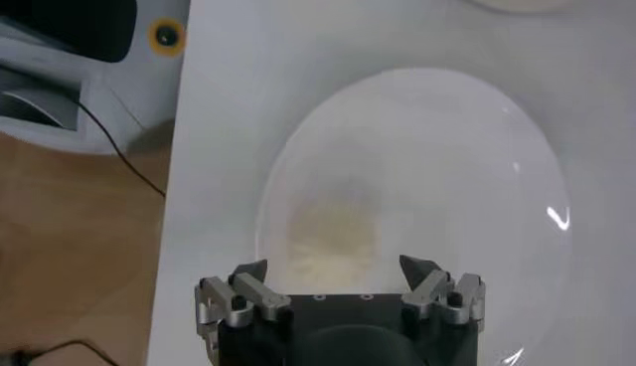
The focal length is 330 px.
In terms of distance to the camera, between the point at (191, 290) and the point at (534, 109) the larger belongs to the point at (534, 109).
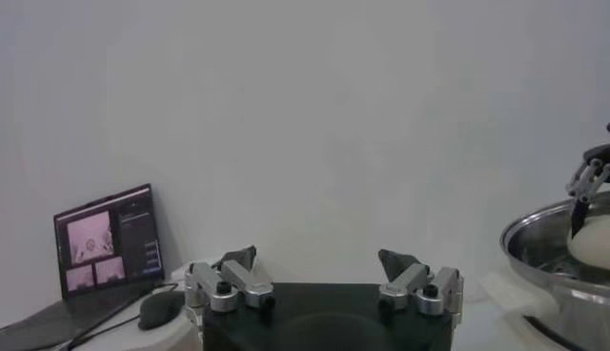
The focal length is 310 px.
In terms of distance to the camera, between the point at (436, 213) and the steamer at (553, 238) the larger belongs to the point at (436, 213).
